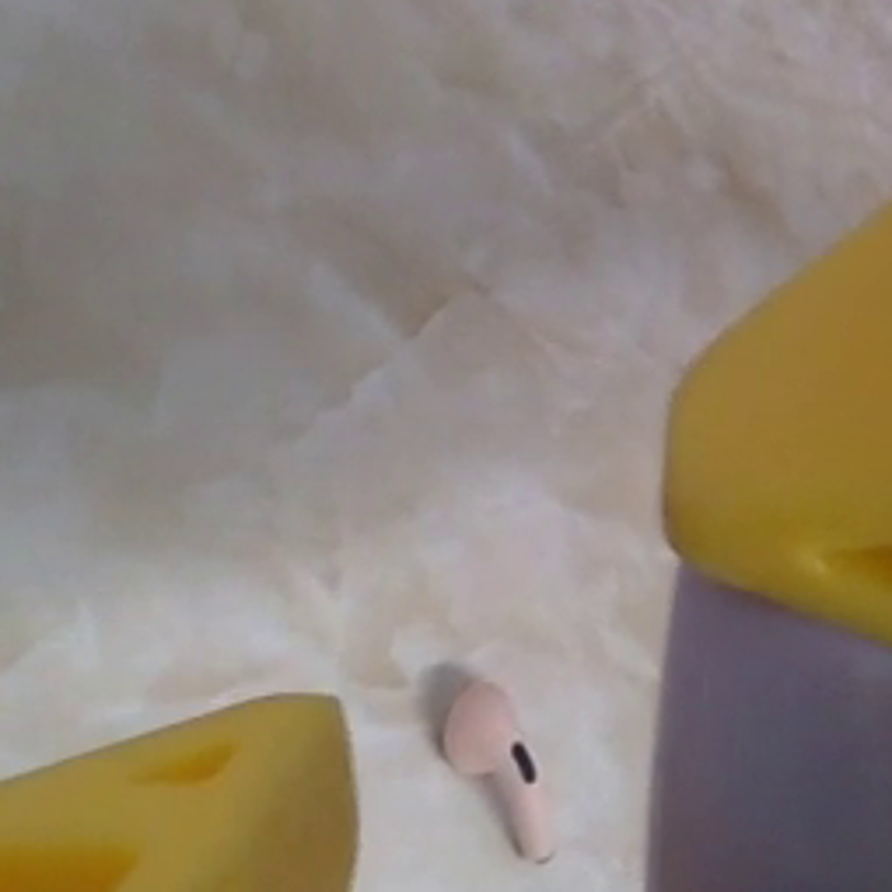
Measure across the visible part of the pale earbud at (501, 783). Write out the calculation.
Actual size ≈ 3.3 cm
Edge pixels: (461, 693), (536, 862)
Size in the image = sqrt((536 - 461)^2 + (862 - 693)^2) = 185 px
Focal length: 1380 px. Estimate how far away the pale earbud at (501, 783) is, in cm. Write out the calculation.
Depth = focal length * actual size / size in the image = 1380 * 3.3 / 185 = 24.6 cm
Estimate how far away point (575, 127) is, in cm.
37.8
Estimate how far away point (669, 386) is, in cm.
35.3
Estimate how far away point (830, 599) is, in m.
0.072
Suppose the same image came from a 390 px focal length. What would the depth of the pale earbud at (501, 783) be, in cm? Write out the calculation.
Depth = focal length * actual size / size in the image = 390 * 3.3 / 185 = 7.0 cm
